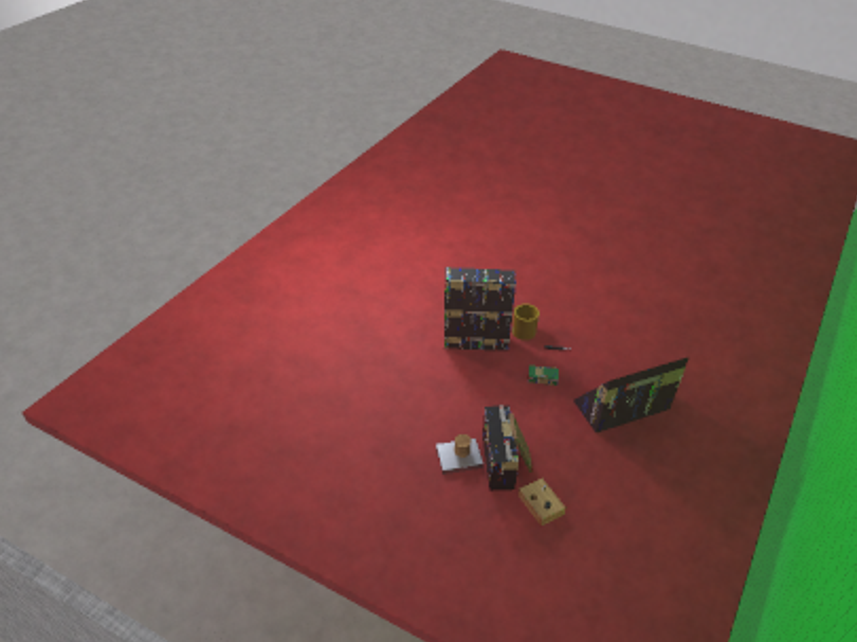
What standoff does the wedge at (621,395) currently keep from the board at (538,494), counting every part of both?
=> about 15.0 centimetres
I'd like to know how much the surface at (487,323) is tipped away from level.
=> about 90°
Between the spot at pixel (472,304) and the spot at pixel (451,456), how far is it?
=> about 28.6 centimetres
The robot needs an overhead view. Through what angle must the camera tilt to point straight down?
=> about 49°
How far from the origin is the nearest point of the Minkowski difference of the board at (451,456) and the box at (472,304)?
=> about 22.5 centimetres
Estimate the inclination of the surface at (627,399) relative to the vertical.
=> about 0°
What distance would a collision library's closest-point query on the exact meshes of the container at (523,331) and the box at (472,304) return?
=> about 1.3 centimetres
